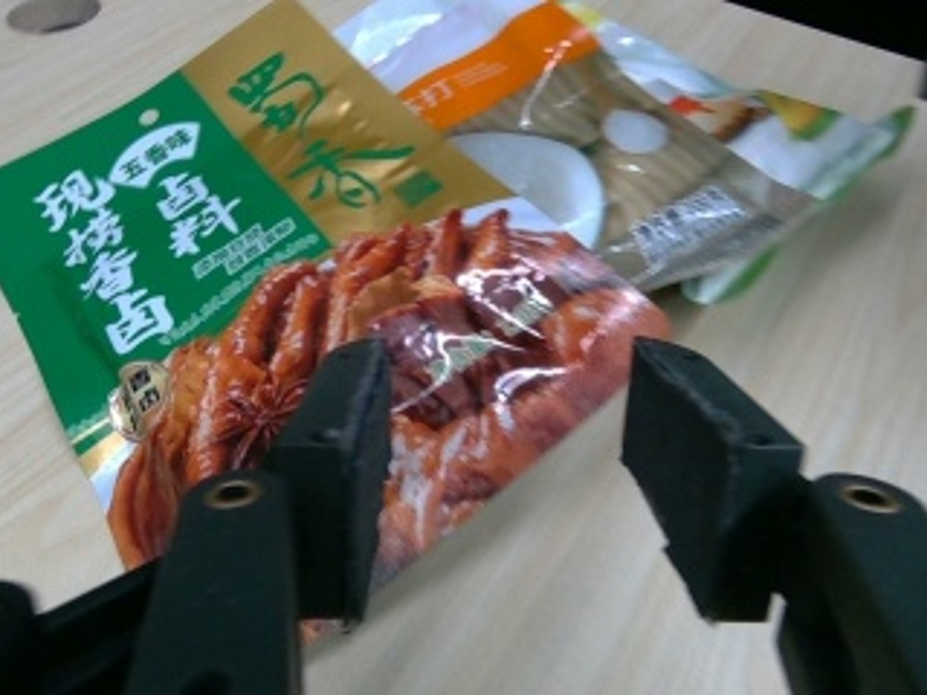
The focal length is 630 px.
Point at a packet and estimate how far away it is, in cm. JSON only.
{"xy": [256, 224], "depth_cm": 22.1}
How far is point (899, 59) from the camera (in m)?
0.339
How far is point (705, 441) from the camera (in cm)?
7.7
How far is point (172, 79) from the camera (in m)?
0.269
